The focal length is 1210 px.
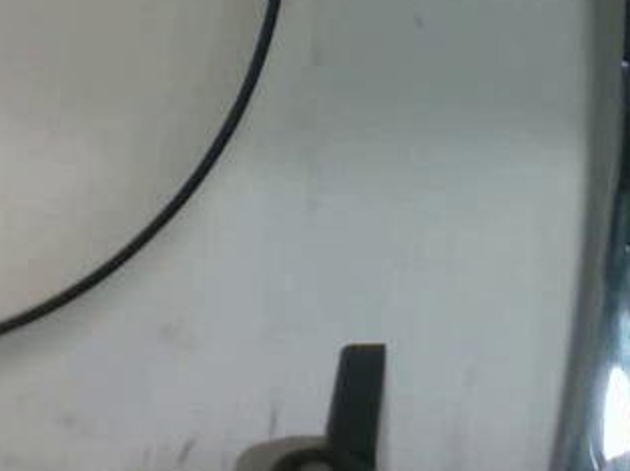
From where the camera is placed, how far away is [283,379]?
0.899ft

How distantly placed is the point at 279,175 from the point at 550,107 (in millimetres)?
62

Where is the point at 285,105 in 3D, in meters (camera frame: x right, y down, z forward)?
(-0.006, -0.029, 0.267)

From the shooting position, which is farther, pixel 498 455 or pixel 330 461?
pixel 498 455

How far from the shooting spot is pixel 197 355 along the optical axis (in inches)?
10.82

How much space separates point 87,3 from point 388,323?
0.10 metres

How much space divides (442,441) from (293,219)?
0.06m

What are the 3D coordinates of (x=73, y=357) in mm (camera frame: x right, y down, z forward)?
(-52, 27, 277)

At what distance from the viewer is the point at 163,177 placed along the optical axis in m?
0.26

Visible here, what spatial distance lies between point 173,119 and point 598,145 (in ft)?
0.30

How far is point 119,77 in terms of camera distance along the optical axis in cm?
26.7

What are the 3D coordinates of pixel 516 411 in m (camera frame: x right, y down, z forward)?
(0.045, 0.040, 0.270)

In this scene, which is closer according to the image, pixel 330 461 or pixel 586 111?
pixel 330 461

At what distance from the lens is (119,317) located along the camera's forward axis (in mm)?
275

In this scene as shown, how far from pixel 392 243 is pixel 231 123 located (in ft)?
0.15

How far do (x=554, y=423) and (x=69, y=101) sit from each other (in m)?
0.13

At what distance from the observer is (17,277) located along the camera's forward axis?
10.60 inches

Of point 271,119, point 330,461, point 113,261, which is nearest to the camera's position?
point 330,461

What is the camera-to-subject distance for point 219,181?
27.0 cm

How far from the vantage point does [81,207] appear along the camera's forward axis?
26.9cm

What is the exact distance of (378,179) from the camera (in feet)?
0.88

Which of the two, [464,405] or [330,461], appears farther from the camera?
[464,405]

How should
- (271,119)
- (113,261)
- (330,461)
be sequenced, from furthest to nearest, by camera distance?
(271,119) > (113,261) > (330,461)
